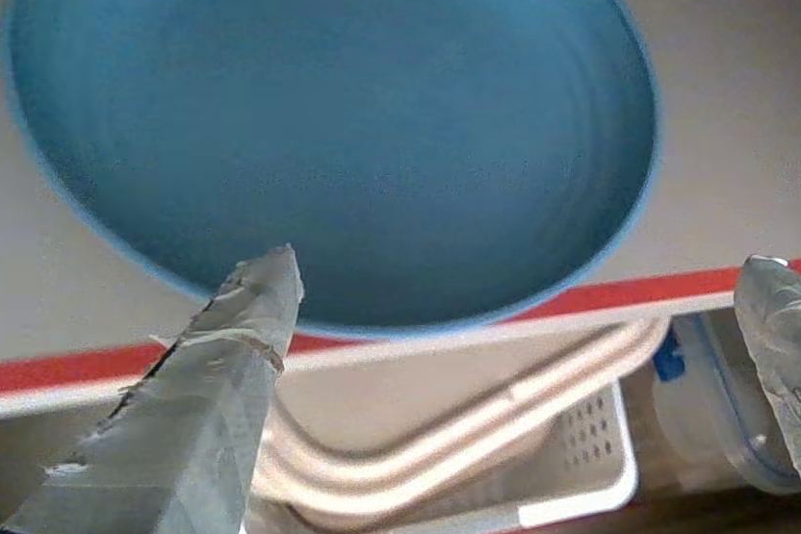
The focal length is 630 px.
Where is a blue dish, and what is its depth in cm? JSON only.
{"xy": [378, 111], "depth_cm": 21.8}
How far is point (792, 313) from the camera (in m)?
0.110
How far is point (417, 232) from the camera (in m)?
0.201
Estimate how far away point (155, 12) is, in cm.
20.8
